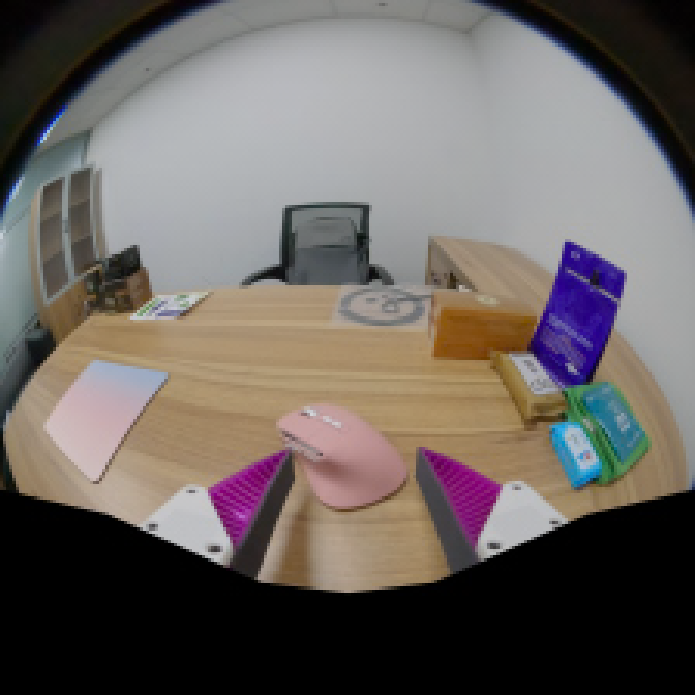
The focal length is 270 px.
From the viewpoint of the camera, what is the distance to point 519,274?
2.397 ft

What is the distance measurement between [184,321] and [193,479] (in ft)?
1.232

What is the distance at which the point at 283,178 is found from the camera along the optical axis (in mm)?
1427

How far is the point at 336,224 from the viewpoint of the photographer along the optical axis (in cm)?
110.6

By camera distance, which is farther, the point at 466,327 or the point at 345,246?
the point at 345,246

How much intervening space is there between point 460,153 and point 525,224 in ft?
2.033

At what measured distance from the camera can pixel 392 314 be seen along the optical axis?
47.2 cm

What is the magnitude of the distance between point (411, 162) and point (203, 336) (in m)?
1.515

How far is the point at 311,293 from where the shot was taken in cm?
56.5

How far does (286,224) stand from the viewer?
1.211 m

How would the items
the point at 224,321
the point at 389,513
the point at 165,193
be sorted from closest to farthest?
the point at 389,513 → the point at 224,321 → the point at 165,193

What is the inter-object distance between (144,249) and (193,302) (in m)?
1.994

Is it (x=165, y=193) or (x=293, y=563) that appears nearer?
(x=293, y=563)

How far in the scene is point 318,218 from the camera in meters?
1.116

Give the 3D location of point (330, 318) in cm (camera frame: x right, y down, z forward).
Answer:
(-3.0, -5.0, 46.8)

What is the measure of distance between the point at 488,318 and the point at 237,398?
332 millimetres

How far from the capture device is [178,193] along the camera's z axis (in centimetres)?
147.8

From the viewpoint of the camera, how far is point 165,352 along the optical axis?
1.255 ft

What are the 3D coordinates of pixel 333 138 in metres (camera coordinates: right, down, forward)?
(-0.086, -1.250, 1.262)

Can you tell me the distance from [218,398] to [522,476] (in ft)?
1.128

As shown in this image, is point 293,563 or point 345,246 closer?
point 293,563

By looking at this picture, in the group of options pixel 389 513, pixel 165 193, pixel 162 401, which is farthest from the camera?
pixel 165 193

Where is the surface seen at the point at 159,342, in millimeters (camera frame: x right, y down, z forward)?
(-344, -8, 409)
